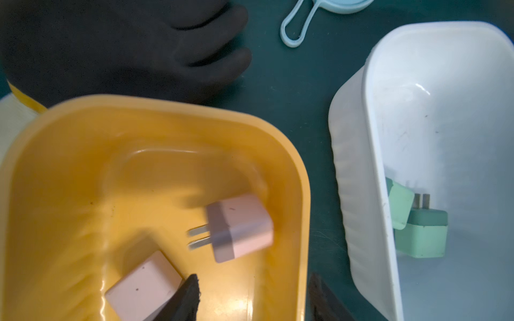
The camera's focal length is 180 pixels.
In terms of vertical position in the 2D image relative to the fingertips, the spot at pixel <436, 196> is further up.
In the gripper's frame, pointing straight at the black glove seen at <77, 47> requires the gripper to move up.
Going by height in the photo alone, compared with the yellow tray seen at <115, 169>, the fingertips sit lower.
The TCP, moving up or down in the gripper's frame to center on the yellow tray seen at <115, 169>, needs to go 2.3 cm up.
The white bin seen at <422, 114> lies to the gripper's right.
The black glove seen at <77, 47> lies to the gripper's left.
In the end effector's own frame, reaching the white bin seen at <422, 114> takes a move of 19.2 cm right, 5.0 cm up and 14.8 cm forward.
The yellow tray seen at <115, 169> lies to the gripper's left.
